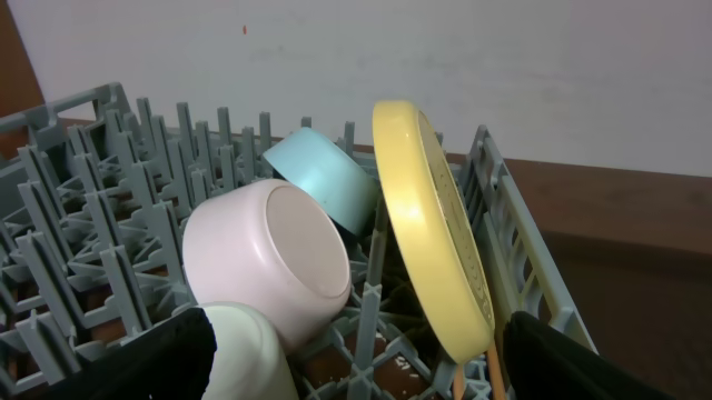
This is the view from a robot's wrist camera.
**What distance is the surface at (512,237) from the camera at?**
In camera coordinates, the surface at (512,237) has a depth of 29.0 centimeters.

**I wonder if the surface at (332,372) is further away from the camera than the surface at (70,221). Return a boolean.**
False

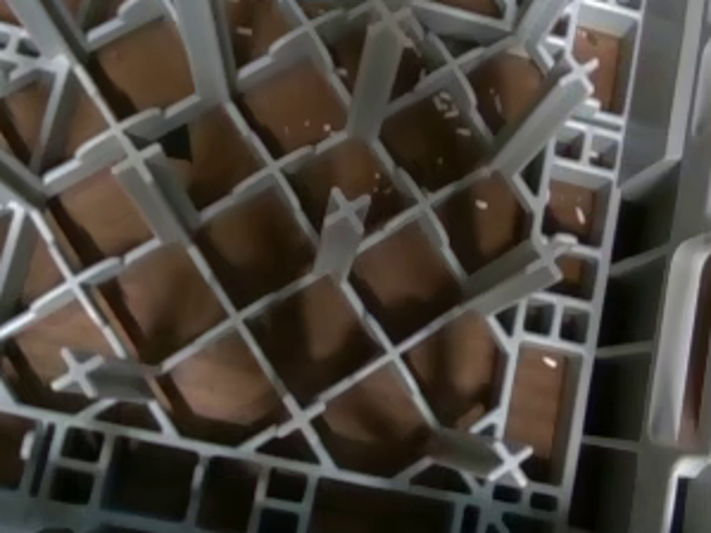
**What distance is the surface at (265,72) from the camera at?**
In camera coordinates, the surface at (265,72) has a depth of 28.7 centimeters.

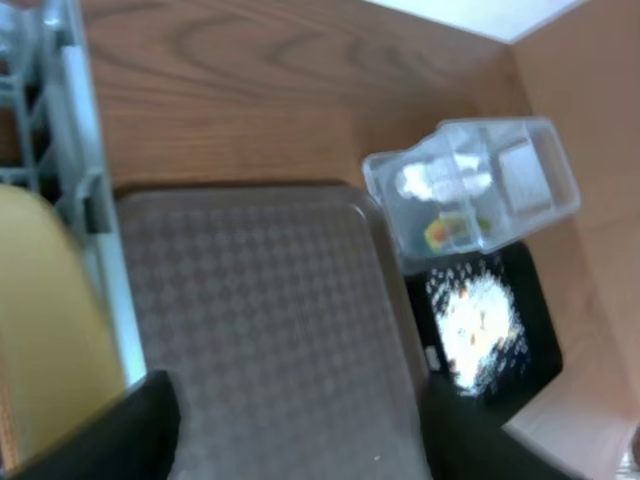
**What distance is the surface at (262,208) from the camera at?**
In camera coordinates, the surface at (262,208) has a depth of 37.8 centimeters.

